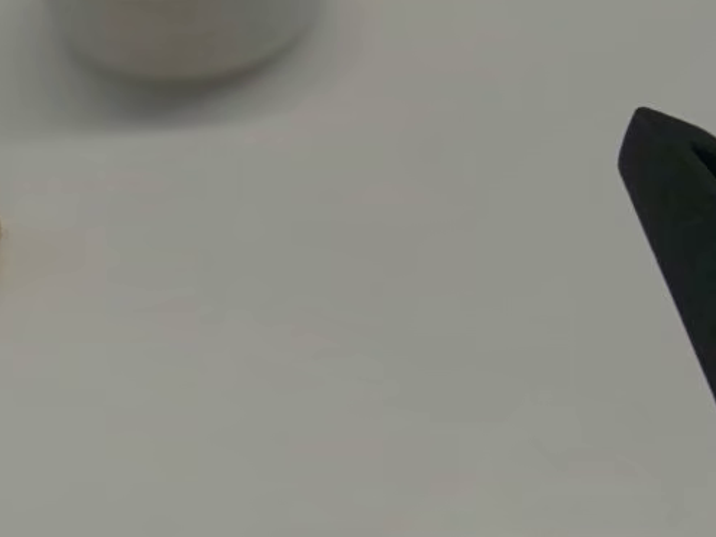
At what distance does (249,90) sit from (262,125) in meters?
0.016

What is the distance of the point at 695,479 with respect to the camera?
258 mm

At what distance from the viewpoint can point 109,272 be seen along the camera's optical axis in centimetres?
28.9

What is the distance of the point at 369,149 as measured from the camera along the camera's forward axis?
310 mm

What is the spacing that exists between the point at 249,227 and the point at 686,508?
14.0 centimetres

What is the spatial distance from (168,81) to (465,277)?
0.126 meters

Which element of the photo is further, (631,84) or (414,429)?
(631,84)

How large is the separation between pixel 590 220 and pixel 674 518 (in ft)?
0.284

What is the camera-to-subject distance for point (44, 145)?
31.4 centimetres

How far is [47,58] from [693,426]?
243 millimetres

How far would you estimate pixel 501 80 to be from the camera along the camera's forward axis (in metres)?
0.323

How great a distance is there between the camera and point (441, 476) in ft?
0.851

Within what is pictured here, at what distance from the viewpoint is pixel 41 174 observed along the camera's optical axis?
308 mm

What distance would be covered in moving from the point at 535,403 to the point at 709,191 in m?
0.169

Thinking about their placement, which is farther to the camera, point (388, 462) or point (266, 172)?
point (266, 172)

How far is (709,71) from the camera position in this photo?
0.321m

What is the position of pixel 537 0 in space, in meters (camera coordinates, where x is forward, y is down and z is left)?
(0.340, -0.096, -0.063)

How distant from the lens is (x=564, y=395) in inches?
10.61

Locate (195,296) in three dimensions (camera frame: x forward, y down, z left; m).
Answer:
(0.285, 0.008, 0.050)

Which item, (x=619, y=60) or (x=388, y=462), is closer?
(x=388, y=462)

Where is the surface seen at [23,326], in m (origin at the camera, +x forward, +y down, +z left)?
(0.281, 0.018, 0.104)
